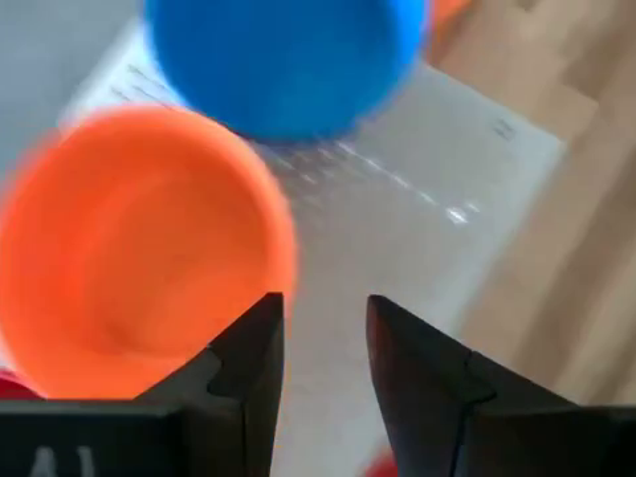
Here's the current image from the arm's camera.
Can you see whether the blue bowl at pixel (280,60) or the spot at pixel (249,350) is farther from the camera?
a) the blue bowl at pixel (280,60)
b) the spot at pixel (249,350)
a
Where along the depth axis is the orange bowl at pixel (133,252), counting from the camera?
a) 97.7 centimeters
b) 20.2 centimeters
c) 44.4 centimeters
b
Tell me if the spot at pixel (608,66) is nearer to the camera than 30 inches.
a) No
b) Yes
b
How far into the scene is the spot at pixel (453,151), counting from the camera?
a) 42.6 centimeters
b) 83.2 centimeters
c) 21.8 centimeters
c
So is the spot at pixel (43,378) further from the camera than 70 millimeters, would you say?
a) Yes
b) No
a
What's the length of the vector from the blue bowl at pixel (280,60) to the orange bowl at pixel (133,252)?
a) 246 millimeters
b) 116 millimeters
b
